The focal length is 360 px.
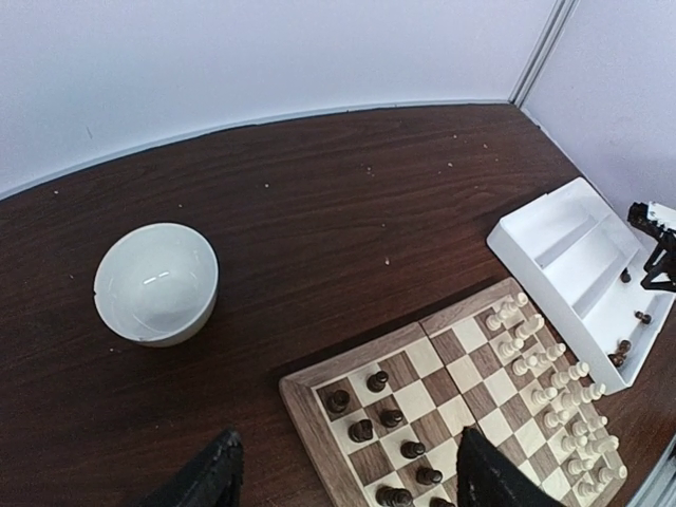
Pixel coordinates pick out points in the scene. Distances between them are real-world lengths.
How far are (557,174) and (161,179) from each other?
66.5cm

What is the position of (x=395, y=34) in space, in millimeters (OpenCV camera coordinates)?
(78, -375, 495)

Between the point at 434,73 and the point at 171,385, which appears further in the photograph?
the point at 434,73

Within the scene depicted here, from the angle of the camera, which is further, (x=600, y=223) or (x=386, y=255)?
(x=600, y=223)

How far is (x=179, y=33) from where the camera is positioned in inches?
14.03

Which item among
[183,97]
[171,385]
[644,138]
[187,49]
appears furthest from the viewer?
[644,138]

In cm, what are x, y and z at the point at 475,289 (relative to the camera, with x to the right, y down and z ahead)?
(15.1, 3.1, 39.9)

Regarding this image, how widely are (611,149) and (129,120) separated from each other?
88.1 cm

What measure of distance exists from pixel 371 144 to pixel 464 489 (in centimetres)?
49.8

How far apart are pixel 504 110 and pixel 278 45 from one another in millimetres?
504

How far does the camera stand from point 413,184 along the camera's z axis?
1.574ft

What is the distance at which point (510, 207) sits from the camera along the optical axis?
1.621 ft

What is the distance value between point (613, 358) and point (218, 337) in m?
0.472

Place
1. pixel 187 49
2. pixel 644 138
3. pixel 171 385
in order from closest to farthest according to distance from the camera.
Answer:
pixel 171 385 → pixel 187 49 → pixel 644 138

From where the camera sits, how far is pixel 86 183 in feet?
1.290

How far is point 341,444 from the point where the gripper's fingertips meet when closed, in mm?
195

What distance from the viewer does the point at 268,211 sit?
413 mm

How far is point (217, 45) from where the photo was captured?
1.302 ft

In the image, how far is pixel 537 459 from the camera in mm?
272

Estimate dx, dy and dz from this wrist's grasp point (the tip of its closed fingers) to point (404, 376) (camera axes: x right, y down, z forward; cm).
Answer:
(4.9, 4.8, 21.1)

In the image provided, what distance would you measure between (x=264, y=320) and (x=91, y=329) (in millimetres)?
187

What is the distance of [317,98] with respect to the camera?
0.546 meters

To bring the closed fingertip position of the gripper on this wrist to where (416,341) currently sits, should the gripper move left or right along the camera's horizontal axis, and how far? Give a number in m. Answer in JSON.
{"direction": "right", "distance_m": 0.063}

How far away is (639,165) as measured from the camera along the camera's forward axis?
527mm

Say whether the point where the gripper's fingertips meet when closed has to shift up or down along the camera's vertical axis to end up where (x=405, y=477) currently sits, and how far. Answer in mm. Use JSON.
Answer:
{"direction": "down", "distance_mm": 123}

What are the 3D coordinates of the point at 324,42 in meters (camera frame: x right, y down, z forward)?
(-0.034, -0.331, 0.463)

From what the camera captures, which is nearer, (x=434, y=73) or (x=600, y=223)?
(x=600, y=223)
